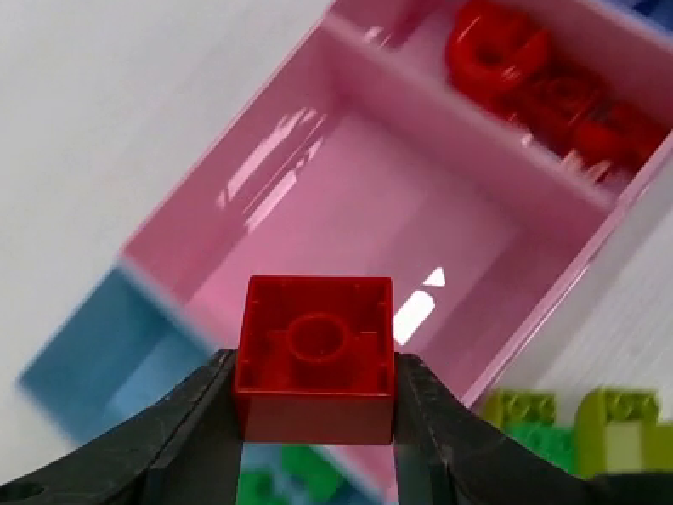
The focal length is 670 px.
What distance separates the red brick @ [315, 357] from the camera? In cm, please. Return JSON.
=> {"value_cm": 13.2}
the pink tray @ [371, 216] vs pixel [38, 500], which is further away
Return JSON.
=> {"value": "pink tray @ [371, 216]"}
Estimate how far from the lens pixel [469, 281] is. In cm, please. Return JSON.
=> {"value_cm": 33.9}
